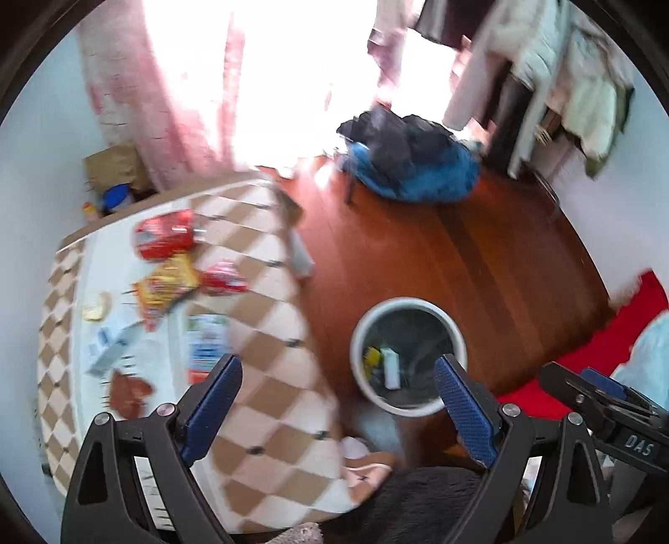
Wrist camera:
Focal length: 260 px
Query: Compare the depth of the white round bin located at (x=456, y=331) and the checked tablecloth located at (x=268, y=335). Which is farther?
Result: white round bin
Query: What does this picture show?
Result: It shows a gripper's view of a room with a cluttered table, a waste bin on a wooden floor and clothes hanging by a window.
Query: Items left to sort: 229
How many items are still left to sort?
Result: There are 229 items left to sort.
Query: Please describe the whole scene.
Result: A table with a brown and white checked cloth holds a red can, snack packets and other small items. Beside it, a lined bin with a little rubbish in it stands on a reddish wooden floor. Clothes hang near a bright window with pink curtains, and dark gripper arms with blue pads reach in from the bottom.
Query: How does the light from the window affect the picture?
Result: The window area is very bright and washed out.
